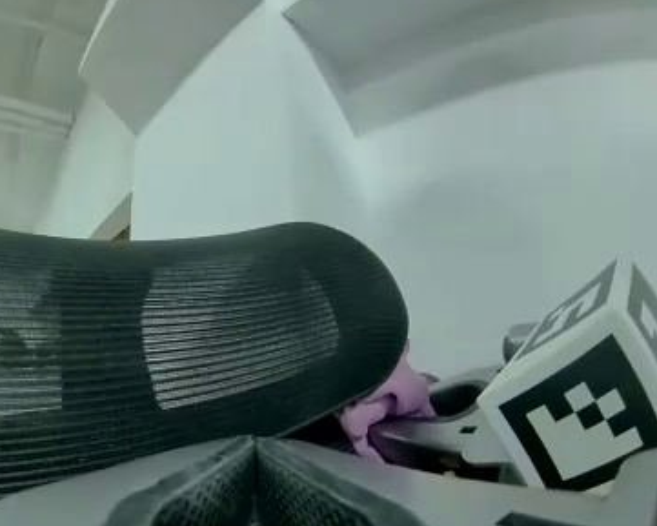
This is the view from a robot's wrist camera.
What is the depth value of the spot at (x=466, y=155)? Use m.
0.365

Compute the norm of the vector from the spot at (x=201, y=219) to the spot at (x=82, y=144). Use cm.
160.4

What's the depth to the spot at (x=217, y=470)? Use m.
0.068

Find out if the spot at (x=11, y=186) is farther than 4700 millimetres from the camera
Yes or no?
No.

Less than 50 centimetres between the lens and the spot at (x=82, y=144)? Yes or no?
No.

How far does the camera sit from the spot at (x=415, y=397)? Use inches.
7.7

